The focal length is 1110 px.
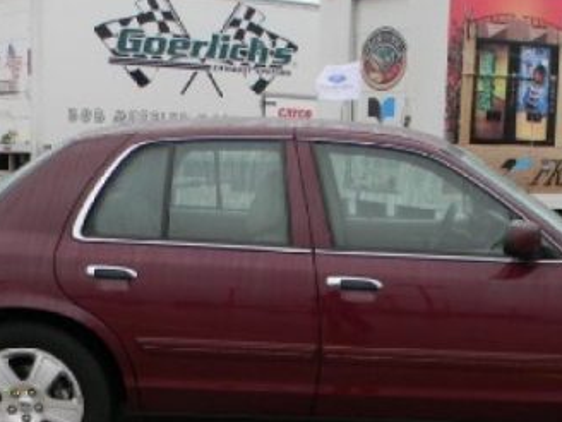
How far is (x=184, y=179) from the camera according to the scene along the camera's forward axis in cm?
471

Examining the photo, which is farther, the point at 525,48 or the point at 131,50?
the point at 131,50

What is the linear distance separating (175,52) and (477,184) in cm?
1310

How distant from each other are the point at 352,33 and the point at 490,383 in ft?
23.7

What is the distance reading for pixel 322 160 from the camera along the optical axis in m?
4.69

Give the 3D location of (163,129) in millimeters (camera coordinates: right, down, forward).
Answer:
(-497, -343, 4841)

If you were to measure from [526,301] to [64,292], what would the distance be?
1.87 m

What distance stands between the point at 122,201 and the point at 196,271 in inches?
17.8

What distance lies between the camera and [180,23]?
17.3m

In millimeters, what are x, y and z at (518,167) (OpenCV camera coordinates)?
(2263, -417, 10569)

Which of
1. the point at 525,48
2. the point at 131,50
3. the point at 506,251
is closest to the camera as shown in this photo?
the point at 506,251

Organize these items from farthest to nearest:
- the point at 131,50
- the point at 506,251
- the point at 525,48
the point at 131,50 > the point at 525,48 > the point at 506,251

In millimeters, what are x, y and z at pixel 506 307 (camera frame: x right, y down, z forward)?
(907, 388, 4423)

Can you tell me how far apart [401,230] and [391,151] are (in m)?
0.35

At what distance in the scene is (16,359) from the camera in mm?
4593

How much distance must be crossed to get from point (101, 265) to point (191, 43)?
13196mm

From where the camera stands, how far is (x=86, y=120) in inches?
639

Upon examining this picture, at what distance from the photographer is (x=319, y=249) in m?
4.52

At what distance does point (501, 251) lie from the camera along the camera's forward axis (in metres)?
4.51

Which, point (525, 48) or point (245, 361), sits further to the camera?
point (525, 48)

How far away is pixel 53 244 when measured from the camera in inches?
181

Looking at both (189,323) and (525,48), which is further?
(525,48)

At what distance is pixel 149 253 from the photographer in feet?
15.0
